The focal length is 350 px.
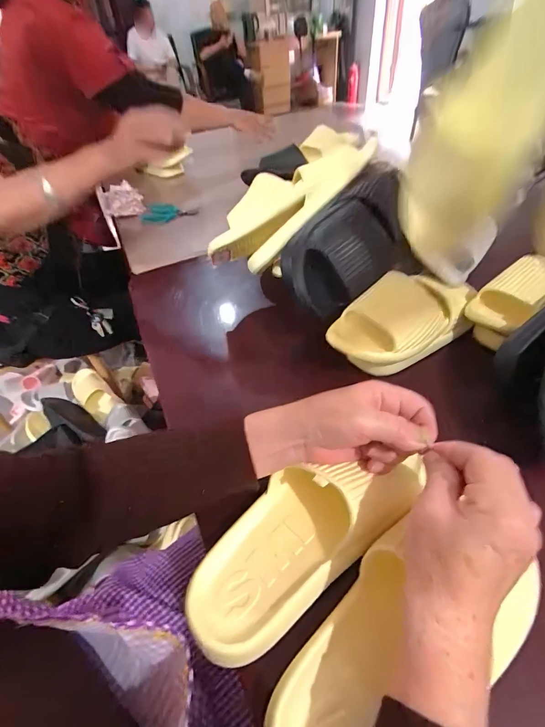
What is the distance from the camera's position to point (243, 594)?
0.945 ft

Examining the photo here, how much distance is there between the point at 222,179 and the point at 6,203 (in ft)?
2.00

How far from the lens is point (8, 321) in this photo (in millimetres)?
949

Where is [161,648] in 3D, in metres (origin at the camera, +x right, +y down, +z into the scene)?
(-0.067, 0.173, 0.215)

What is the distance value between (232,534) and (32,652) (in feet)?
0.52

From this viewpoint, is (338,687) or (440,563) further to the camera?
(338,687)

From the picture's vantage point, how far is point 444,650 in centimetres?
19.3

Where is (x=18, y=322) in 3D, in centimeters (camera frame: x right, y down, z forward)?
(-68.8, -11.2, 95.5)

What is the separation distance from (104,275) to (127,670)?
0.96m

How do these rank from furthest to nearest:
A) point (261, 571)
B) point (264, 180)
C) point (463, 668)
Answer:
1. point (264, 180)
2. point (261, 571)
3. point (463, 668)

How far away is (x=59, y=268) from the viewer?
946 mm

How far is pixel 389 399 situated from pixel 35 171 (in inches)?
26.62

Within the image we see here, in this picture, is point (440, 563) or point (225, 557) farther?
point (225, 557)

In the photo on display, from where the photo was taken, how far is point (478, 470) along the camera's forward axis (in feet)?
0.75

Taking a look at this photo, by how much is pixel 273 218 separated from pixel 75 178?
0.39 meters

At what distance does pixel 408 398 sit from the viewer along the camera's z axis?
0.931 feet

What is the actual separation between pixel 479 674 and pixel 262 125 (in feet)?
4.43

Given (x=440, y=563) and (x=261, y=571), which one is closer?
(x=440, y=563)

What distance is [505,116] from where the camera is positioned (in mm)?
331

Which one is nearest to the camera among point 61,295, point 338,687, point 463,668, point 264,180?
point 463,668

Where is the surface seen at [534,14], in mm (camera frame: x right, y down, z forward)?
(202, -269, 272)

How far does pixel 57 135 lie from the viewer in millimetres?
1117

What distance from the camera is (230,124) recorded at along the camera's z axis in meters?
1.17
